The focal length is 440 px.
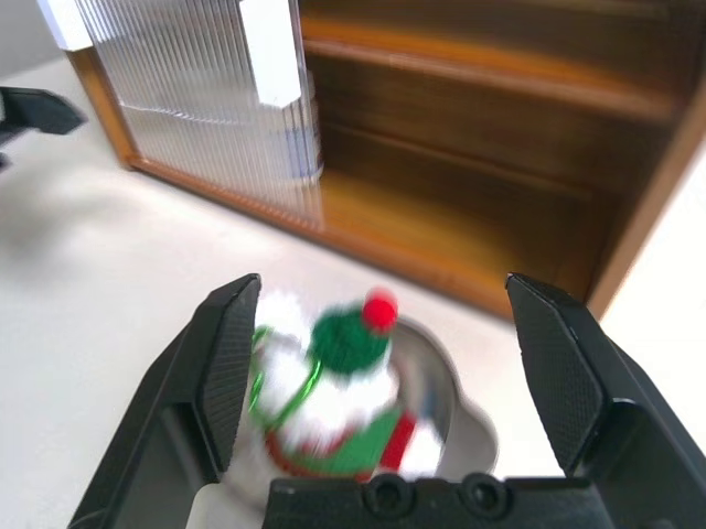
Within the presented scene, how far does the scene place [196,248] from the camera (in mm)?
386

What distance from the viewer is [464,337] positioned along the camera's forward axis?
29.1 centimetres

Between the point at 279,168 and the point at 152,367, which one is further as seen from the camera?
the point at 279,168

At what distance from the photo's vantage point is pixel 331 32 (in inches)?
10.14

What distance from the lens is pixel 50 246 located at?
0.396 metres

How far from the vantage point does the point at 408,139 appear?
1.399 feet

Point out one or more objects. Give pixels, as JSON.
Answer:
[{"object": "bluish band", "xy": [302, 142]}]

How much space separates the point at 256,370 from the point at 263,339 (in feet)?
0.048

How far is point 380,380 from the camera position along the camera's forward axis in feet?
0.629

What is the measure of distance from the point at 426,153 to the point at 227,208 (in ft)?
0.653

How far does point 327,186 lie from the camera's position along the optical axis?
39.2 cm

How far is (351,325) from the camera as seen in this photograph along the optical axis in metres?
0.181

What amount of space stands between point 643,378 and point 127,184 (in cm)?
48.2

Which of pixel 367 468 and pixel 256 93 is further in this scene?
pixel 256 93

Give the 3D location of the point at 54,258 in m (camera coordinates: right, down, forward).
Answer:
(-0.261, -0.005, 0.385)

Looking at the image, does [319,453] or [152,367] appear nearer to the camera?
[152,367]

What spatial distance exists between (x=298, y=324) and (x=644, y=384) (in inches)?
5.95

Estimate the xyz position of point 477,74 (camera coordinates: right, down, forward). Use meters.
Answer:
(0.064, -0.094, 0.214)
